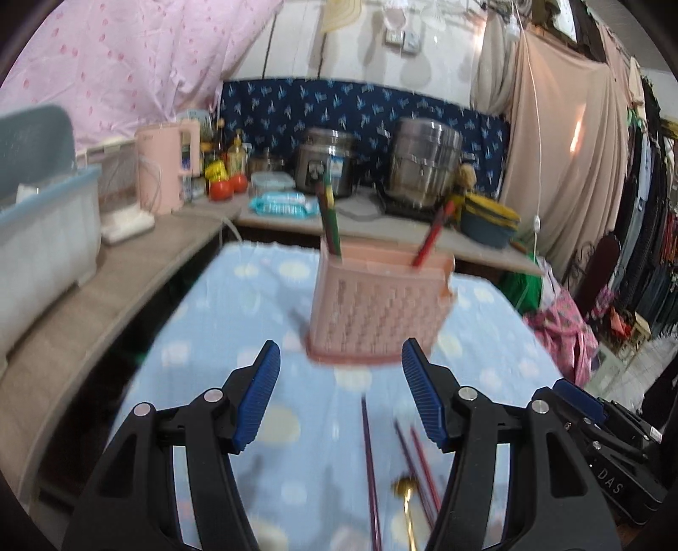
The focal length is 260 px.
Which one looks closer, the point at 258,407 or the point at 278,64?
the point at 258,407

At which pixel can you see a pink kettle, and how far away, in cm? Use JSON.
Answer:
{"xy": [168, 165], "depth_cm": 51.3}

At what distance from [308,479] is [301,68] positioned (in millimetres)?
1463

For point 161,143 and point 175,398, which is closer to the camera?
point 175,398

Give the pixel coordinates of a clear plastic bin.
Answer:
(38, 246)

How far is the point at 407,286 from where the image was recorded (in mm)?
277

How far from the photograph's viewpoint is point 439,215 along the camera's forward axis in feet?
1.077

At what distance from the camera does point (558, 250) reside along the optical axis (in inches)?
41.25

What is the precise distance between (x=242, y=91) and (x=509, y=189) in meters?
1.377

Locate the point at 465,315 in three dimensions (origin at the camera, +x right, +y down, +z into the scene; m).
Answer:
(0.251, 0.081, 0.475)

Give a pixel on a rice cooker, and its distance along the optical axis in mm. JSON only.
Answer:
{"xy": [308, 163], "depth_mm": 883}

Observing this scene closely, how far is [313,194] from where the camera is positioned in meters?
0.932

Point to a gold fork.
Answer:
(406, 505)

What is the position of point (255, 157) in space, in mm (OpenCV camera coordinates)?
(-370, -518, 1029)

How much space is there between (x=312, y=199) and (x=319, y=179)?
0.076m

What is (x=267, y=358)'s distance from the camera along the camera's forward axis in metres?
0.097

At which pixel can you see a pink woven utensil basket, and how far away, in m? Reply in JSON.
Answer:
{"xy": [377, 310], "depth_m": 0.286}

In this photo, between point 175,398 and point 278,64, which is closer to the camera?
point 175,398

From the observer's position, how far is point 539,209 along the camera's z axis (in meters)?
1.030

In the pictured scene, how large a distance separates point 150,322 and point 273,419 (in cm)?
26.1

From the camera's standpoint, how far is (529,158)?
2.988ft

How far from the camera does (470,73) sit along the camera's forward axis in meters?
0.952

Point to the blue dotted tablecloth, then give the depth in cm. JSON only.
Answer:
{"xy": [237, 305], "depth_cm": 37.9}
